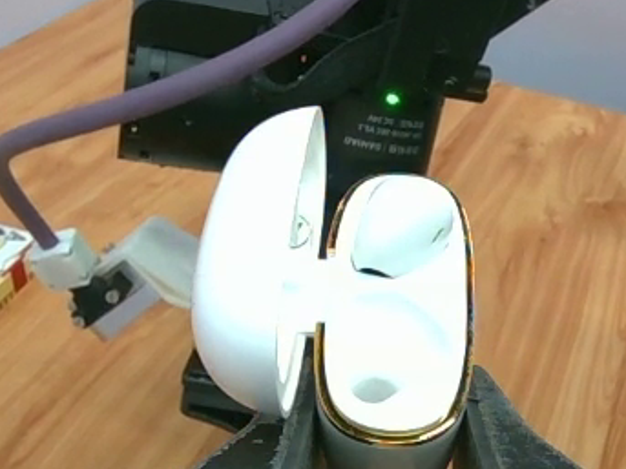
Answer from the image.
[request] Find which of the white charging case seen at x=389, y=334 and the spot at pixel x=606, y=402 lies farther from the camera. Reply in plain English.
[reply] The spot at pixel x=606, y=402 lies farther out.
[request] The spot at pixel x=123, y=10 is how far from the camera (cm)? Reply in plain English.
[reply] 88.1 cm.
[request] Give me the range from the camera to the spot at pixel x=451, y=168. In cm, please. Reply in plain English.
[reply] Somewhere near 65.0 cm.
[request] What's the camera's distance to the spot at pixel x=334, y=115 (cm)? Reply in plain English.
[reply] Roughly 28.8 cm.
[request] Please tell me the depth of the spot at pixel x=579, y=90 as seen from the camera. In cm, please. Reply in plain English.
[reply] 79.2 cm from the camera.
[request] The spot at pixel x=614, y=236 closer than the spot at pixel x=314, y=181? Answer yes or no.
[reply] no
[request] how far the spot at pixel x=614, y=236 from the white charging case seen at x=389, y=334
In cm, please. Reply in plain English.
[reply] Around 51.6 cm.
